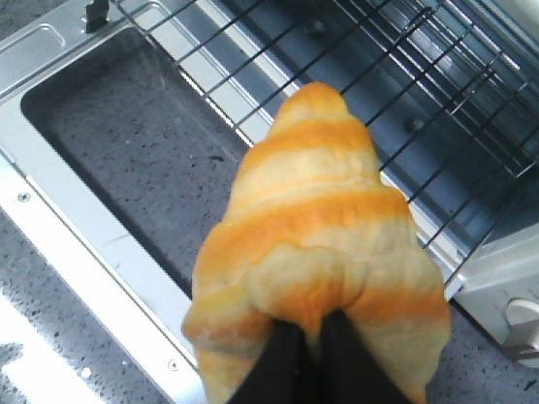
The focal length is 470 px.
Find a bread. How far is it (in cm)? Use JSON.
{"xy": [313, 239], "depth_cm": 11.5}
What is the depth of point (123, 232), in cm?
26.3
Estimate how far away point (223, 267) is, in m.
0.121
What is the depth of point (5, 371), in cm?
25.9
